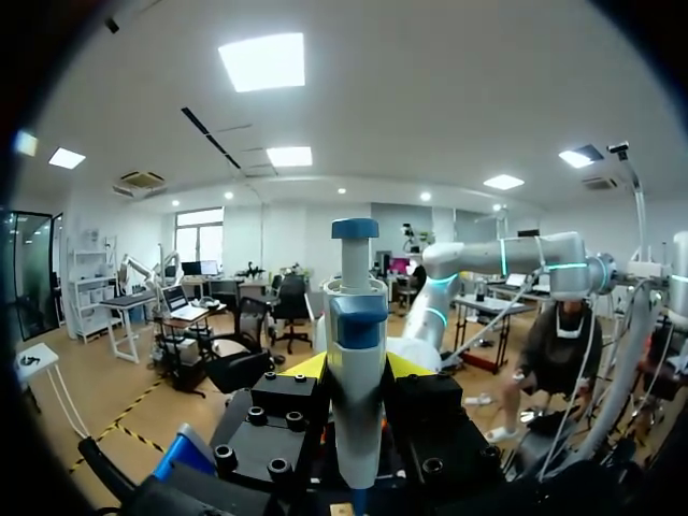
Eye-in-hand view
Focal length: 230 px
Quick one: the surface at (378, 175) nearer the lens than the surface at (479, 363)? No
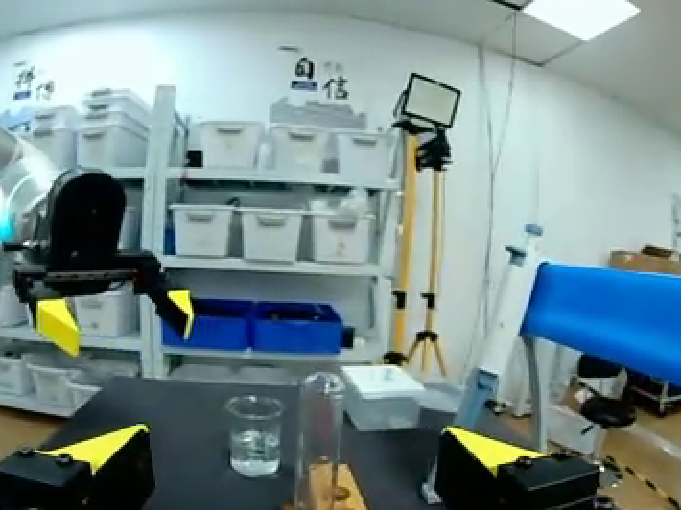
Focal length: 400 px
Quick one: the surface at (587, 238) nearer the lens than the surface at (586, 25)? No
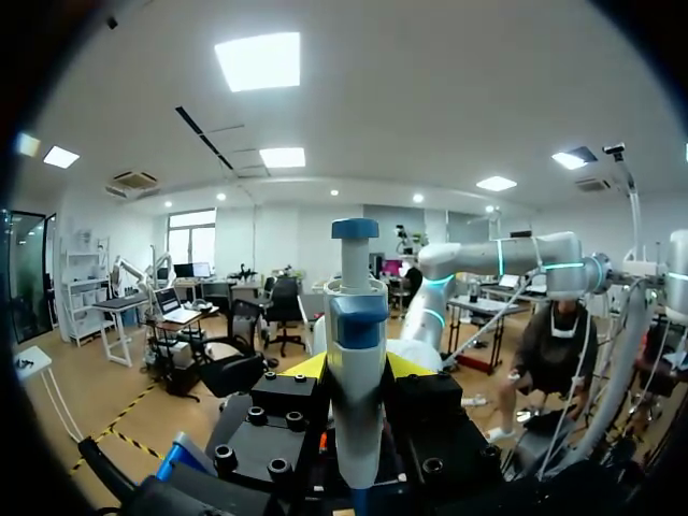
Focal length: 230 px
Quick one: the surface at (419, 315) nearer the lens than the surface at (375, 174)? Yes
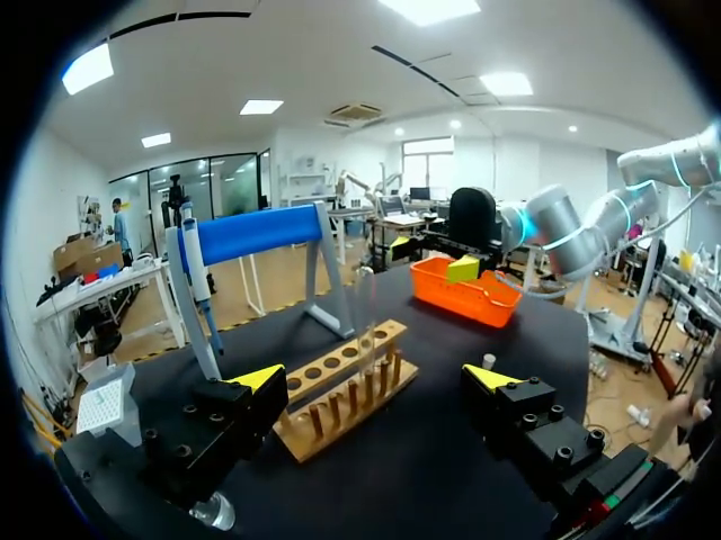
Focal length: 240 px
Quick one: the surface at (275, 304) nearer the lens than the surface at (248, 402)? No
